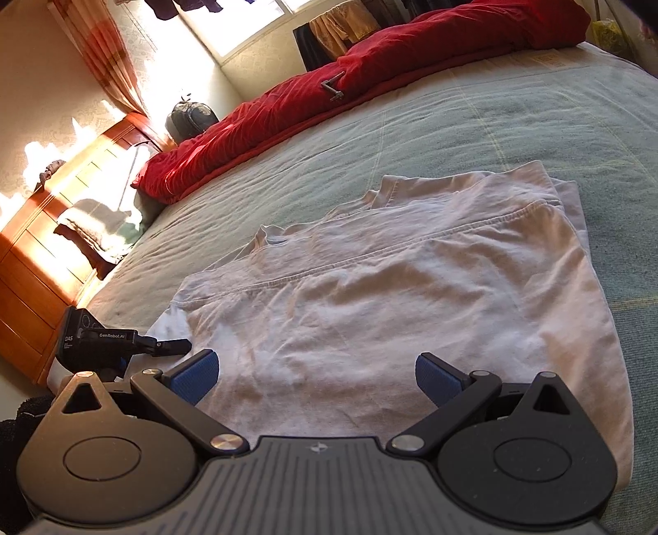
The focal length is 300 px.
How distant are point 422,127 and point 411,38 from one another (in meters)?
0.396

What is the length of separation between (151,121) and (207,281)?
1.698 metres

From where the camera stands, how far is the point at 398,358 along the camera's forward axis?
0.576 ft

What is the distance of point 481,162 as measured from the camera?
27.0 cm

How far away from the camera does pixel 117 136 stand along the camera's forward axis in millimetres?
1294

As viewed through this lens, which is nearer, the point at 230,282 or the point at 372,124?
the point at 230,282

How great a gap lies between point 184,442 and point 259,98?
4.121ft

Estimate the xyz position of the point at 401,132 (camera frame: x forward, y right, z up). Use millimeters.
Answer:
(423, 129, 232)

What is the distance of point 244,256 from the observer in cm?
41.4

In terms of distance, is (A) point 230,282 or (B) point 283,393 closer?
(B) point 283,393

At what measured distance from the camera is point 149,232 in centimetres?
108.4

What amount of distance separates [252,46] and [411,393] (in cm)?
276.3

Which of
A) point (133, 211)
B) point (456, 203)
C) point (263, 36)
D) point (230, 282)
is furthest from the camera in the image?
point (263, 36)

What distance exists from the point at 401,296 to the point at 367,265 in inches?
1.86

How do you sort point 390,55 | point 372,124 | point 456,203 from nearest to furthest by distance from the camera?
1. point 456,203
2. point 372,124
3. point 390,55

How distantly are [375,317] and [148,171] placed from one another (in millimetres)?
1395

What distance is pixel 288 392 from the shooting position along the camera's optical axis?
0.663 ft

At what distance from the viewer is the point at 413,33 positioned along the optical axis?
53.9 cm

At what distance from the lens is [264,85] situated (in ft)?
7.257

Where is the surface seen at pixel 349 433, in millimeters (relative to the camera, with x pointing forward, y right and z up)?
(161, 18, -87)

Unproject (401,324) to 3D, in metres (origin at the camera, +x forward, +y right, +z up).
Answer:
(0.191, 0.054, -0.027)

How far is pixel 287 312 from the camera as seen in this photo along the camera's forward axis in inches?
10.42

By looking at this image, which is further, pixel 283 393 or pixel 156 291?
pixel 156 291
